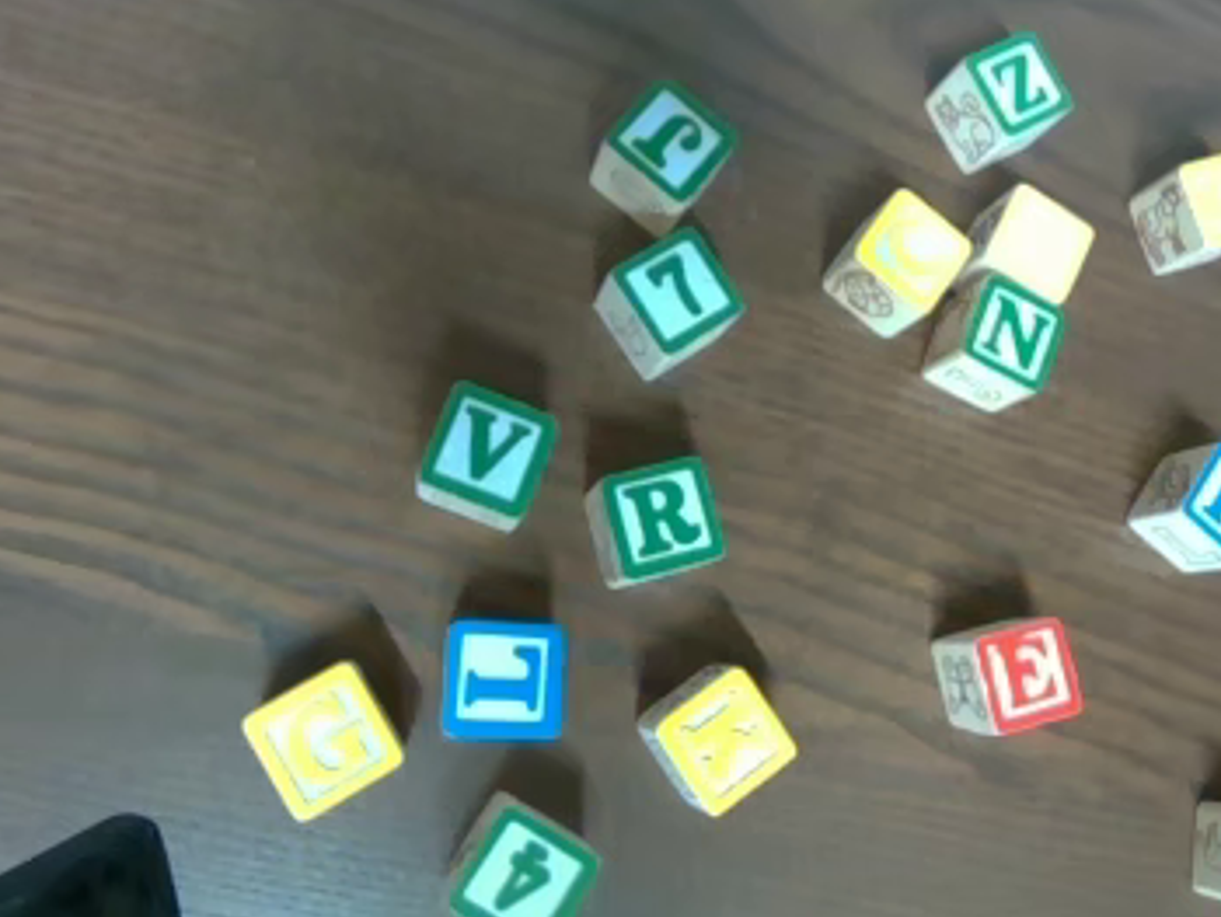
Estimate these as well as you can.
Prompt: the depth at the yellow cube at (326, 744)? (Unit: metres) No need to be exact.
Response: 0.28 metres.

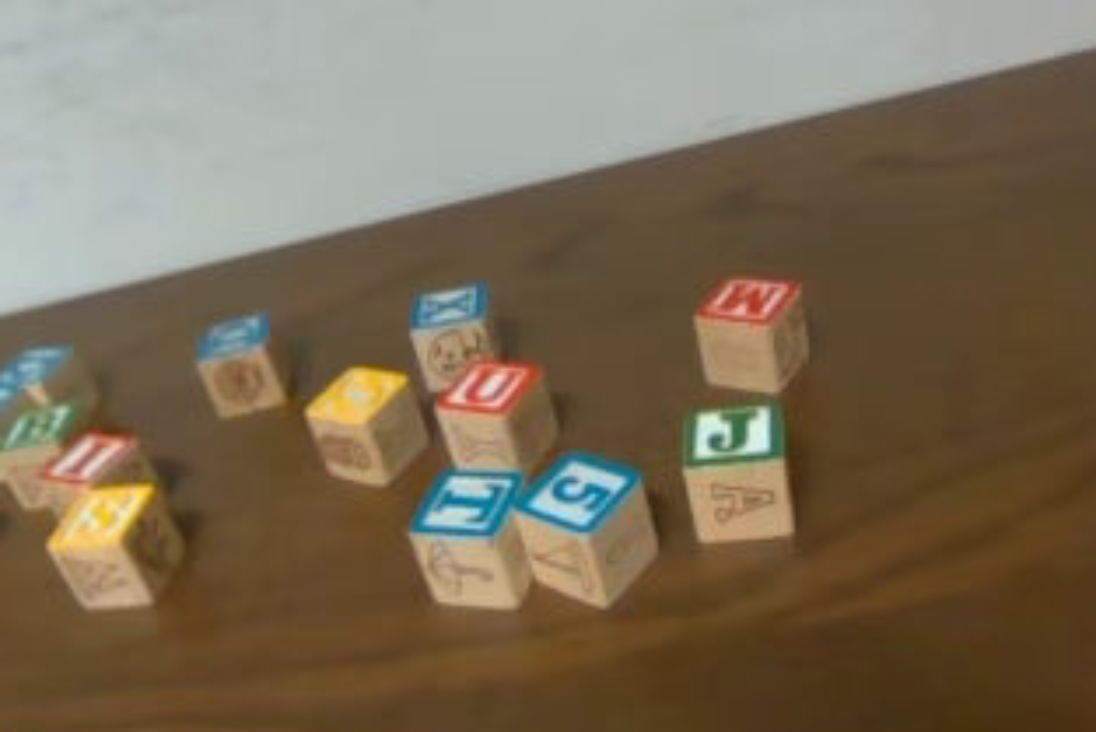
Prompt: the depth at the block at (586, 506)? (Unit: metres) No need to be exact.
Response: 0.34 metres.

